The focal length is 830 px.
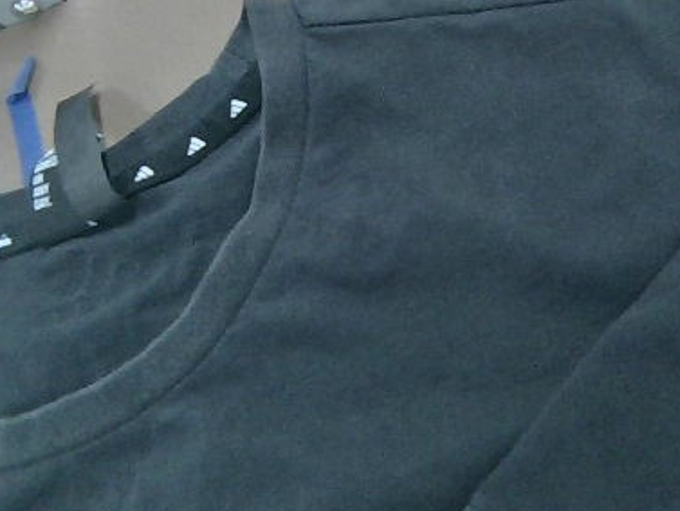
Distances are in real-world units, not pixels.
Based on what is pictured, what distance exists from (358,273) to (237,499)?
0.072 m

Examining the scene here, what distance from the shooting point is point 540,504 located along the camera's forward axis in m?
0.210

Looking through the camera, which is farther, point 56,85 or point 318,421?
point 56,85

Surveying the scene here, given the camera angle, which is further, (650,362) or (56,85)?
(56,85)

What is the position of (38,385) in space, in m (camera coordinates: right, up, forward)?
(-0.097, -0.042, 0.271)

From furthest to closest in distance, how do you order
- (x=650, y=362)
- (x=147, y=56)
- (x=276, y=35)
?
(x=147, y=56) > (x=276, y=35) > (x=650, y=362)

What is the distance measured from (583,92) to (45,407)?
18.9 centimetres

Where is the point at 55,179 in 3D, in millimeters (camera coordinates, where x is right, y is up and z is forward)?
(-95, 25, 281)

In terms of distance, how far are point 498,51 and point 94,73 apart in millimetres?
145

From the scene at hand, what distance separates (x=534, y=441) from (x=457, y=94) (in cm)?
10.4

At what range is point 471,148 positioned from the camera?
0.244 m

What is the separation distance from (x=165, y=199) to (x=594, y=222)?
0.136 meters

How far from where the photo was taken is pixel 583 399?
0.211m

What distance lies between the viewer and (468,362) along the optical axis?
0.230m

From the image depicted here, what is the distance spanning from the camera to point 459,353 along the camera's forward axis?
0.758 ft

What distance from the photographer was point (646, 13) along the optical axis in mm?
236

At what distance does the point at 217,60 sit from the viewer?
0.281m

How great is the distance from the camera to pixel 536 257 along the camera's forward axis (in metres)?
0.230

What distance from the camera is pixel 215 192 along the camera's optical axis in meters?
0.270

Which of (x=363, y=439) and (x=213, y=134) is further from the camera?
(x=213, y=134)

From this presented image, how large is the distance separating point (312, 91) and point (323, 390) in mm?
93

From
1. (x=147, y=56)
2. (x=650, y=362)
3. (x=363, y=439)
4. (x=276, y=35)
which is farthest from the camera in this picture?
(x=147, y=56)

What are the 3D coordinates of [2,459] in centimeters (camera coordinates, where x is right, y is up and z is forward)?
(-10.5, -6.4, 26.5)
